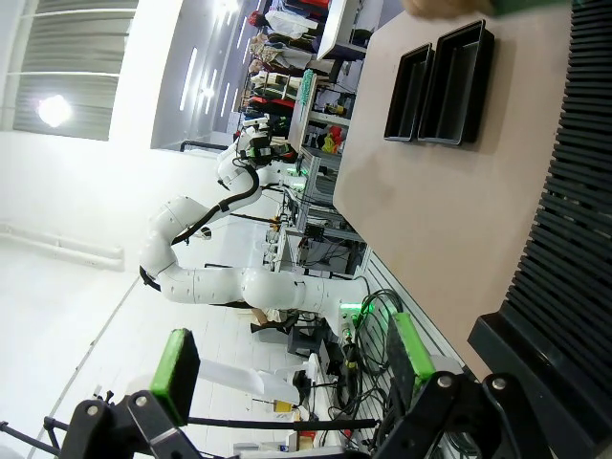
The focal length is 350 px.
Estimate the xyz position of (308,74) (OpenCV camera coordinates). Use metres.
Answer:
(0.005, -1.217, 2.372)

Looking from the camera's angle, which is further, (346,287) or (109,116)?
(109,116)

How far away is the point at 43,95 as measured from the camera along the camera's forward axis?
11.125 feet

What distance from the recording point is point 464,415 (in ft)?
0.291

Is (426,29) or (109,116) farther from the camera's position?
(109,116)

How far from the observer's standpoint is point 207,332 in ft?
12.503

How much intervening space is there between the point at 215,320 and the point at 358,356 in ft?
11.175

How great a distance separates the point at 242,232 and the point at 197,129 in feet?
12.168

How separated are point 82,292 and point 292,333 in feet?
8.712

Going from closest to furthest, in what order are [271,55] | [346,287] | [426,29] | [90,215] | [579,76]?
[579,76] → [426,29] → [346,287] → [90,215] → [271,55]

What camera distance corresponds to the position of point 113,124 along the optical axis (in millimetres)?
3733

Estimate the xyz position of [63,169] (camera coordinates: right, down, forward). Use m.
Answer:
(-3.280, -0.923, 3.782)

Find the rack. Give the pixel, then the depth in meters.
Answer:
(563, 191), 0.242 meters

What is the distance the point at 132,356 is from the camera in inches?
120.43

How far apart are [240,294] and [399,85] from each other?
2.399 feet

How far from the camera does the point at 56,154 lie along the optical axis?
369.7cm

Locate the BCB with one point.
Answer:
(535, 5)

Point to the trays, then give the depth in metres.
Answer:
[439, 61], 0.488 metres

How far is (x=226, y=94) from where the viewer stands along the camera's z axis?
21.776 ft

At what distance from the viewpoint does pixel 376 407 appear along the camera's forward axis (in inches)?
32.97
